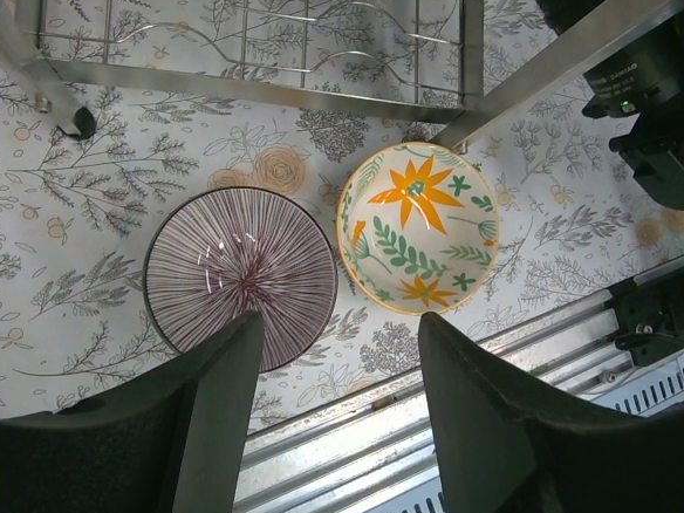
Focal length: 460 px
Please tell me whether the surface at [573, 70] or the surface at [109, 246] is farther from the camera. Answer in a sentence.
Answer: Between the surface at [573, 70] and the surface at [109, 246], the more distant from the lens is the surface at [109, 246].
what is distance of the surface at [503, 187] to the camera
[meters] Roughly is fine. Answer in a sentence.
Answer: The camera is separated from the surface at [503, 187] by 0.40 m.
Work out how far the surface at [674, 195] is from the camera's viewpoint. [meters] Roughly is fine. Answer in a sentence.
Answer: In camera coordinates, the surface at [674, 195] has a depth of 0.28 m.
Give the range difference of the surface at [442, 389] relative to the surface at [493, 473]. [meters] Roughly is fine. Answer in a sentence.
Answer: The depth of the surface at [442, 389] exceeds that of the surface at [493, 473] by 0.04 m.
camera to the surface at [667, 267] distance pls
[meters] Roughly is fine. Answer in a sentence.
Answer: The distance from the camera to the surface at [667, 267] is 0.44 m.
